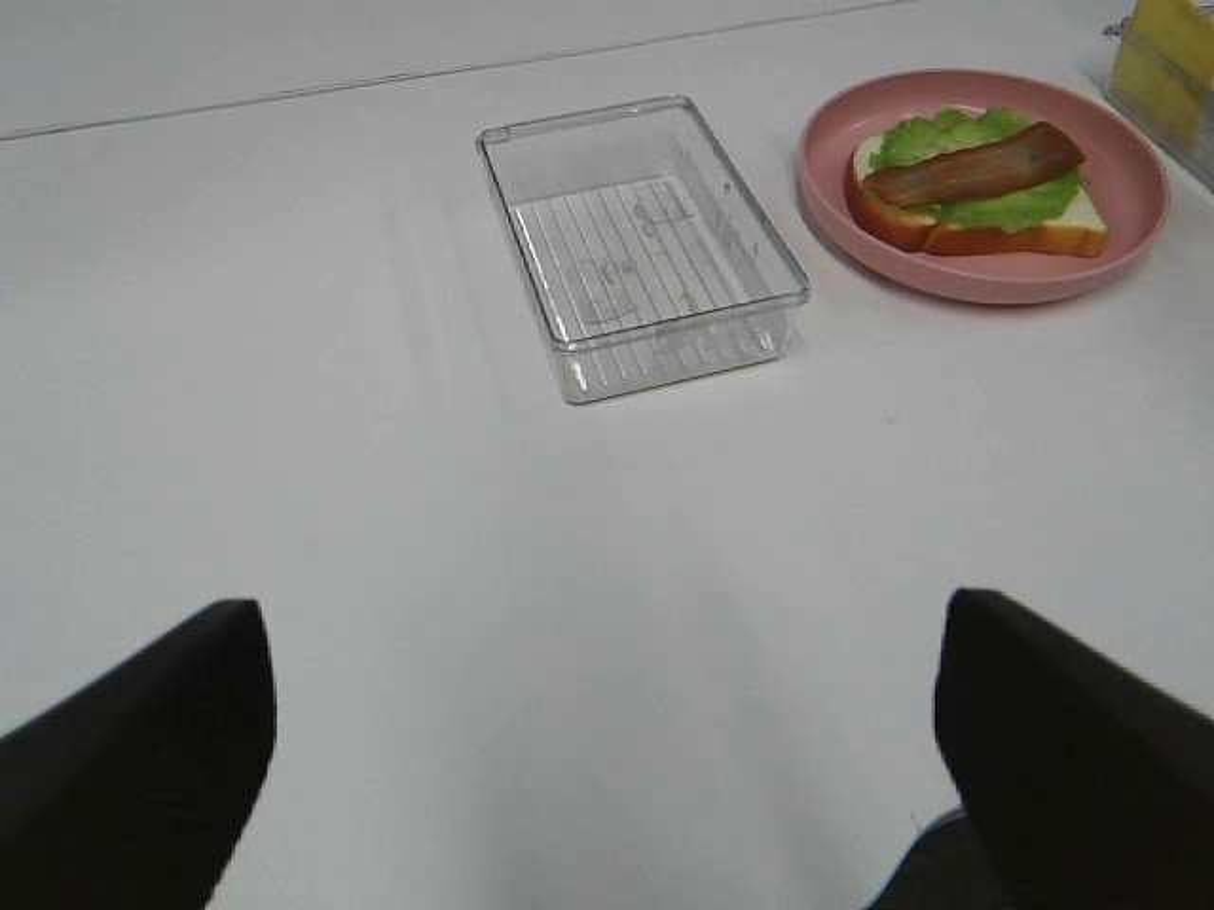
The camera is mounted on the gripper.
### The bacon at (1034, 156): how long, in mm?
The object referred to as the bacon at (1034, 156) is roughly 119 millimeters long.

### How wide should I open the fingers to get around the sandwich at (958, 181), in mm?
The sandwich at (958, 181) is roughly 133 millimeters across.

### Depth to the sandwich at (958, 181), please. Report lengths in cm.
From the viewpoint of this photo, the sandwich at (958, 181) is 53.7 centimeters away.

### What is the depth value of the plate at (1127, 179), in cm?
The estimated depth of the plate at (1127, 179) from the camera is 55.9 centimeters.

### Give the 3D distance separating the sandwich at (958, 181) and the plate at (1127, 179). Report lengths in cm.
From the sandwich at (958, 181) to the plate at (1127, 179) it is 11.0 centimeters.

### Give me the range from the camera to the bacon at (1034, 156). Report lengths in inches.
From the viewpoint of this photo, the bacon at (1034, 156) is 21.4 inches away.

